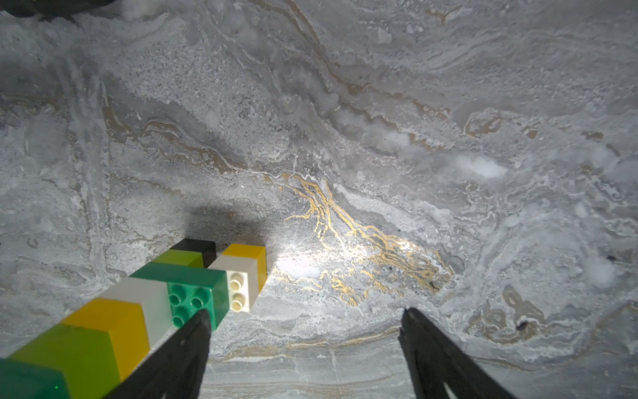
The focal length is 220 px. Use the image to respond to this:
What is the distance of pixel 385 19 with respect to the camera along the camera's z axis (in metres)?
0.145

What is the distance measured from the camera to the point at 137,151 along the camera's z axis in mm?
194

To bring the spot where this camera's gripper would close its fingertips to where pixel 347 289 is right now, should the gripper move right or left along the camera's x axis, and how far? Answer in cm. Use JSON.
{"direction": "right", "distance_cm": 3.2}

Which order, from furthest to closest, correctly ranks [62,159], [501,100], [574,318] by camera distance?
[62,159]
[574,318]
[501,100]

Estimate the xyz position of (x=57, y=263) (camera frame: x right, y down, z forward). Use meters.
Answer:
(-0.270, 0.070, 0.239)

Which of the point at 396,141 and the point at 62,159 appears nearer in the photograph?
the point at 396,141

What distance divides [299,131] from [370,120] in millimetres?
52

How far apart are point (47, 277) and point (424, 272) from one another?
0.389m

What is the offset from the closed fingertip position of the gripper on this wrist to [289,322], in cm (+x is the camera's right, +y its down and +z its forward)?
(-1.9, 6.1, 11.5)

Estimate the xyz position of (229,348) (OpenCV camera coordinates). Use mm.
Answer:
(-82, 148, 230)

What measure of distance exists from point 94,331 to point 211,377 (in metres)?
0.178

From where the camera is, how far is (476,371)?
62 millimetres

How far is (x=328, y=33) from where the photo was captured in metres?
0.152

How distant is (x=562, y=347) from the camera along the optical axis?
0.574 feet

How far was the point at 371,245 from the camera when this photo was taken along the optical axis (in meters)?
0.180

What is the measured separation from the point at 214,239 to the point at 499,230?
0.229 metres

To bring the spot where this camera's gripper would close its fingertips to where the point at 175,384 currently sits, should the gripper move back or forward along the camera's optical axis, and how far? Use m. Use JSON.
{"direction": "back", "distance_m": 0.021}

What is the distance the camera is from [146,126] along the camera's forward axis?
0.187 meters

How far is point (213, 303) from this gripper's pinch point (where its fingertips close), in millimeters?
84

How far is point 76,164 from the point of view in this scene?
20.7 cm

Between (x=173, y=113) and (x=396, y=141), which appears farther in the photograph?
(x=173, y=113)

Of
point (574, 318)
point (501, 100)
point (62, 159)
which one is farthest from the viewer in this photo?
point (62, 159)

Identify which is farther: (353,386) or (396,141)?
(353,386)

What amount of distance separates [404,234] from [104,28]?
0.279 meters

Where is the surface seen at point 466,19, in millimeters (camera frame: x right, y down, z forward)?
(99, -102, 139)

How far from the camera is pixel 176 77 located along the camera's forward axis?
17.4cm

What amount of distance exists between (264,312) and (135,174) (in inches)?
6.51
